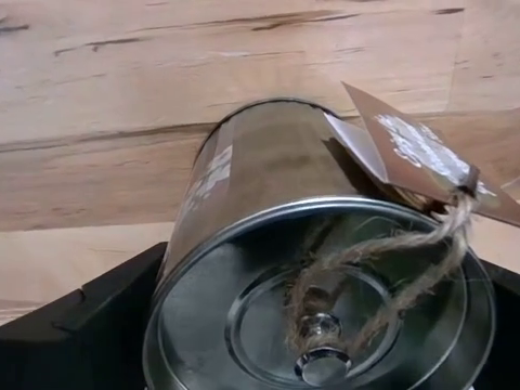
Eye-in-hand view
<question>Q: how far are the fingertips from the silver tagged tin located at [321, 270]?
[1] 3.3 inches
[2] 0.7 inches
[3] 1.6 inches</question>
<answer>[3]</answer>
